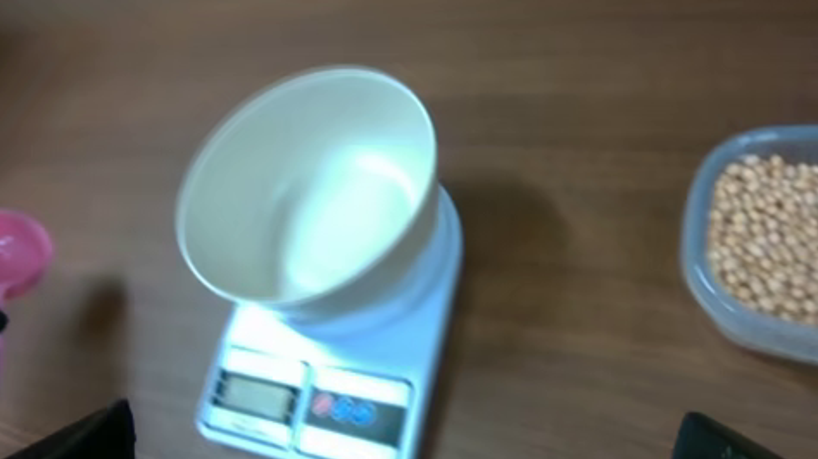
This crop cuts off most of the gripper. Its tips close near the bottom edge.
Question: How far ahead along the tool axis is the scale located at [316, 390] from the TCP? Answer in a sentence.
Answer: To be level with the scale located at [316, 390], the gripper must still advance 20.5 cm.

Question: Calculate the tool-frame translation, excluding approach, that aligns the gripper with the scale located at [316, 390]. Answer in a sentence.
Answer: Aligning the claw with the scale located at [316, 390] in the gripper's own frame takes 5.7 cm to the left and 16.4 cm down.

